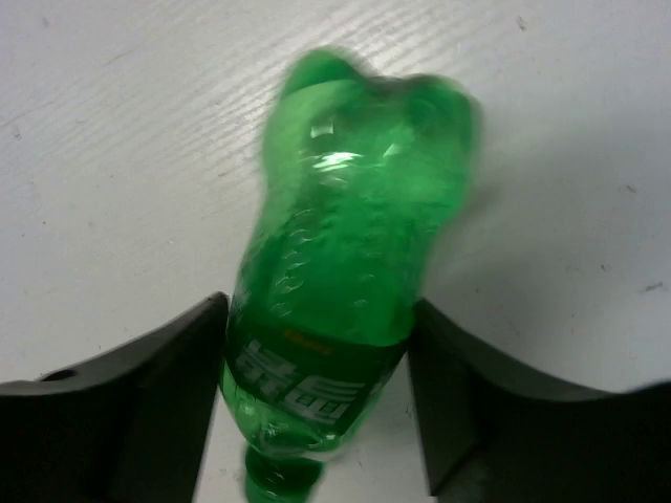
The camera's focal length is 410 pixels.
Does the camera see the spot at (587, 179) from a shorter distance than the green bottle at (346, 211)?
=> No
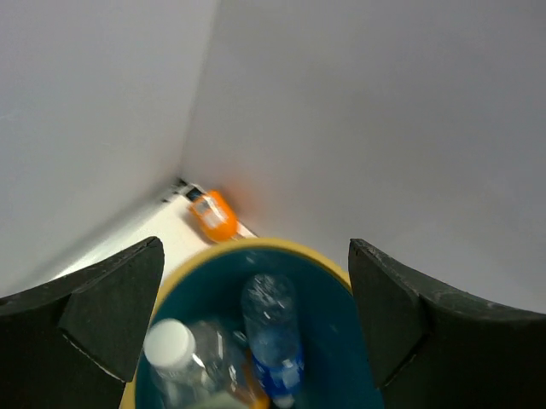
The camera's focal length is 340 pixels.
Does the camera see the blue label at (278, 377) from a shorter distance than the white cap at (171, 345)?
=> No
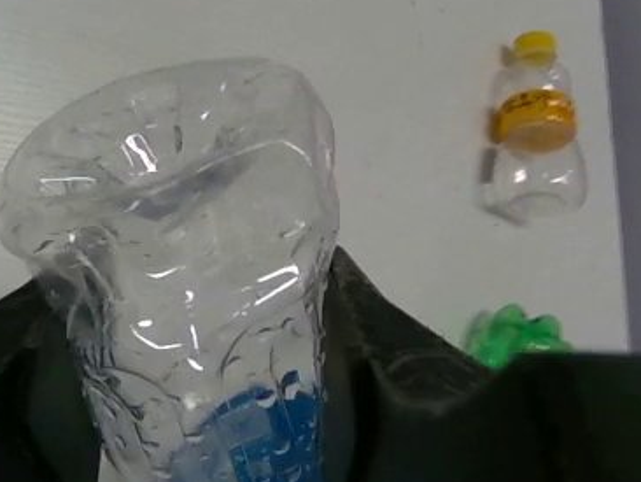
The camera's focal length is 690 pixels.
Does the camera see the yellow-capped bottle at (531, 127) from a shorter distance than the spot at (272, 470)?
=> No
